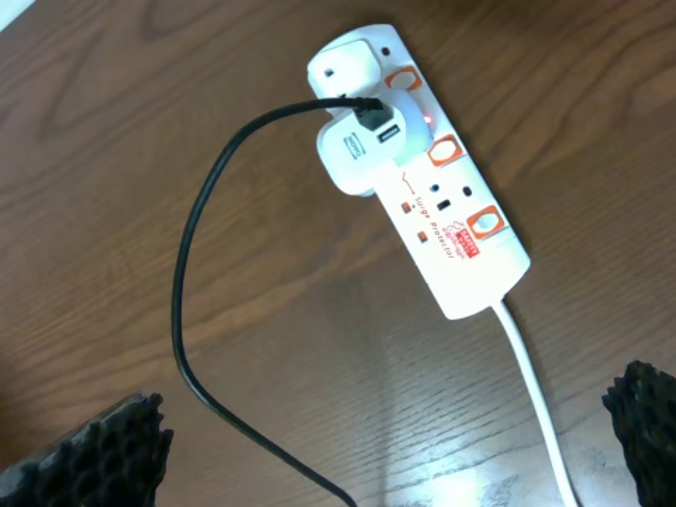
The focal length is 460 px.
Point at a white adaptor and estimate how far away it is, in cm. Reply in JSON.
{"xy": [400, 161], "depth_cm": 27.4}
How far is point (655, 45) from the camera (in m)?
0.29
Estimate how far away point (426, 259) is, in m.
0.30
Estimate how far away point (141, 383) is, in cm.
39.2
